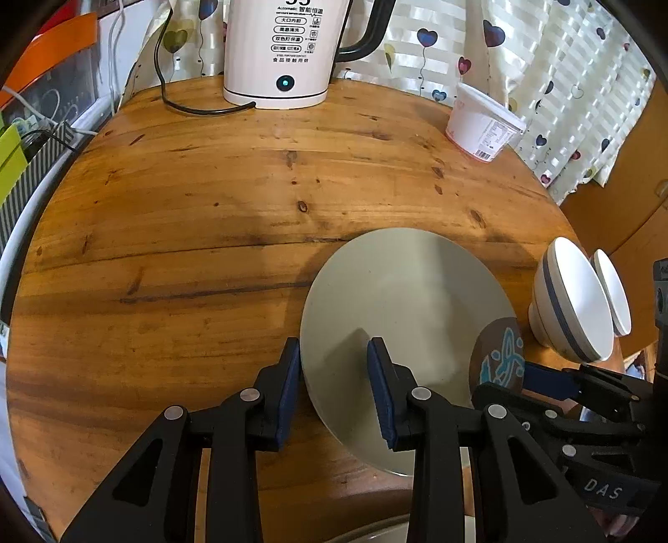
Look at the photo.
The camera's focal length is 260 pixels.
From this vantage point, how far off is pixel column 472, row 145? 28.7 centimeters
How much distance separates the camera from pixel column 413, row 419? 6.8 centimeters
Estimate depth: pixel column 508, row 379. 12.8 centimeters
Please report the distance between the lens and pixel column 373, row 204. 19.6 centimeters
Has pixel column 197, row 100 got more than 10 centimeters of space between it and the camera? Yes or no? yes
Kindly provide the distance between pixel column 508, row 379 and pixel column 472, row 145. 31.2 centimeters
